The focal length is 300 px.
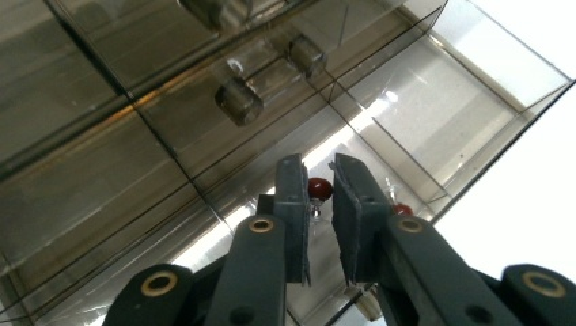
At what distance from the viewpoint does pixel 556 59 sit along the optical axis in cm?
16.2

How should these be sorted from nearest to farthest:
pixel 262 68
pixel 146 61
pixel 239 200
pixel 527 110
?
pixel 146 61 → pixel 262 68 → pixel 239 200 → pixel 527 110

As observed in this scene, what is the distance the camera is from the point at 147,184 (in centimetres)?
12.3

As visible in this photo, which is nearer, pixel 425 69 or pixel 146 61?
pixel 146 61

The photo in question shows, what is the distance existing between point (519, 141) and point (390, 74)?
70 mm

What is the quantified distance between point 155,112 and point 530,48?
199 mm

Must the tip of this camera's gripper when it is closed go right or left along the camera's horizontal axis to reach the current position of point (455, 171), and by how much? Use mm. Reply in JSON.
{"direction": "right", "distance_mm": 66}

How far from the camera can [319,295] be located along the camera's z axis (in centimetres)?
11.2

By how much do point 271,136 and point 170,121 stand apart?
62mm

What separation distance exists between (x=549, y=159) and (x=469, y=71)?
57mm

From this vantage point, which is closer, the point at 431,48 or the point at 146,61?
the point at 146,61

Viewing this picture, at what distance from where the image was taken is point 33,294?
10.8cm

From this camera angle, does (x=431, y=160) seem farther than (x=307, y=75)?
Yes

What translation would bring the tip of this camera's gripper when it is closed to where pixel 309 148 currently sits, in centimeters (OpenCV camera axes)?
(0.0, -1.4, 2.1)

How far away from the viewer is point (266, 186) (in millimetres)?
127

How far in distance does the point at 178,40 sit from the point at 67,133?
0.099 feet

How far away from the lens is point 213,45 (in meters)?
0.069

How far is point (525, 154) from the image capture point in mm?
139

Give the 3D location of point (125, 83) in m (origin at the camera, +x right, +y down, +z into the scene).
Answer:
(-0.034, -0.017, 0.061)

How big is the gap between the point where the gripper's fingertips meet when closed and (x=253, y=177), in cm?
2.9

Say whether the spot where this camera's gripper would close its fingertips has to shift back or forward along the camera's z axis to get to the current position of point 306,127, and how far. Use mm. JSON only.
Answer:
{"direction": "forward", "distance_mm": 25}

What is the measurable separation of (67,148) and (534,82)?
0.205 m

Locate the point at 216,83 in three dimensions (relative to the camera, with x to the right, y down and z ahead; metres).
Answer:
(-0.019, -0.021, 0.079)

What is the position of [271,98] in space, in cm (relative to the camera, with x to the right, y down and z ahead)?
(-0.5, -1.9, 8.8)

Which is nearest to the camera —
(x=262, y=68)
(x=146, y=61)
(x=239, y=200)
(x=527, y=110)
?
(x=146, y=61)

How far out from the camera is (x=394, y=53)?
0.155m

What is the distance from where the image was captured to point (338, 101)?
0.469ft
